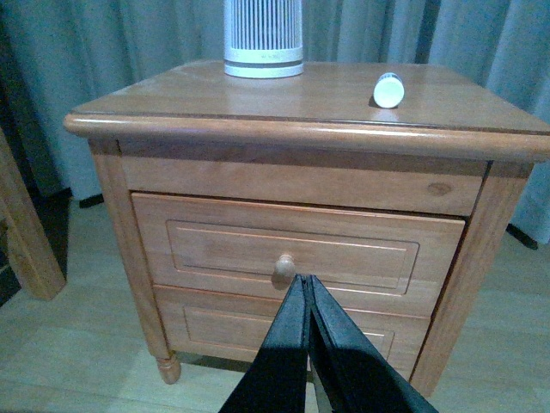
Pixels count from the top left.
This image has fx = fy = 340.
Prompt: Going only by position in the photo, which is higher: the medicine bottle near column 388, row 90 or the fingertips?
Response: the medicine bottle near column 388, row 90

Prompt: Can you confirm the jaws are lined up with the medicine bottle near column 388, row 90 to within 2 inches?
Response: no

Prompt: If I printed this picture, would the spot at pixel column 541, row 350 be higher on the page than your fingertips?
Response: no

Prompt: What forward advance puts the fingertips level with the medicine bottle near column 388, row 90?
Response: ~11.5 inches

